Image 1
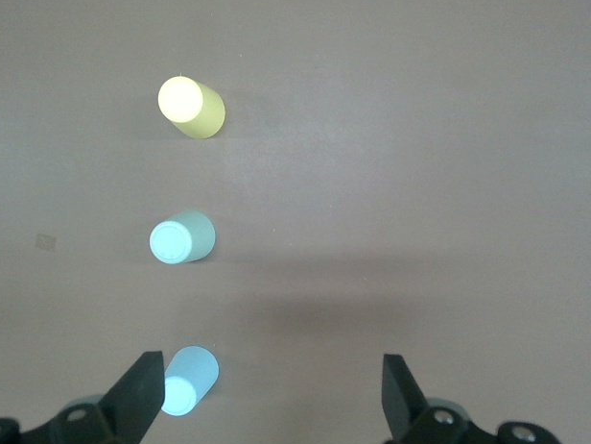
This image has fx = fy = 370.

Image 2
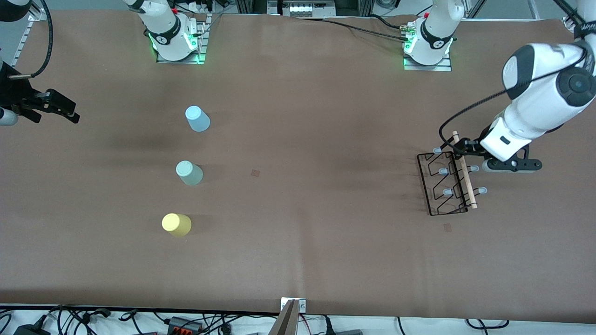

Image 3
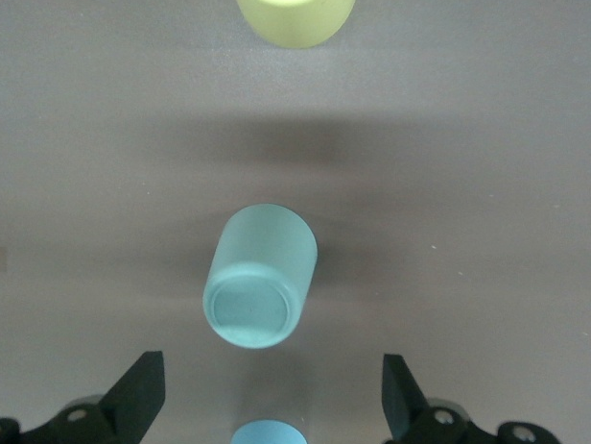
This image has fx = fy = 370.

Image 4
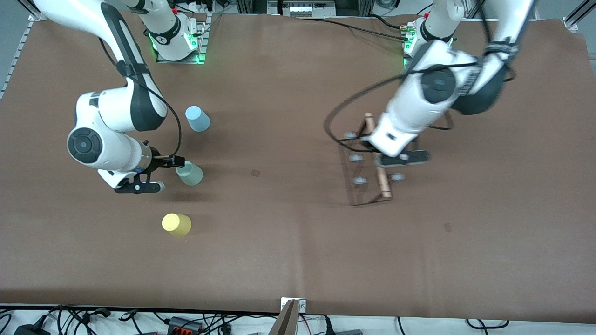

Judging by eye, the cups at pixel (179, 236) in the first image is 0.476 m from the camera.
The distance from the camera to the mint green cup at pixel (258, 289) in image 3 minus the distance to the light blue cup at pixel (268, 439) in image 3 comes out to -0.126 m.
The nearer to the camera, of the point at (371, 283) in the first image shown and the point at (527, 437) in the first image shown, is the point at (527, 437) in the first image shown.
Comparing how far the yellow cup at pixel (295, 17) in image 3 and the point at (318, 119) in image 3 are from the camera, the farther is the point at (318, 119) in image 3.
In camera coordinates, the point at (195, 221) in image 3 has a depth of 0.282 m.
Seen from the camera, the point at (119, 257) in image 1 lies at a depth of 0.570 m.
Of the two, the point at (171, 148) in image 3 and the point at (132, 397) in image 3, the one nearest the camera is the point at (132, 397) in image 3.
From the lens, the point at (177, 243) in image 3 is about 0.289 m away.
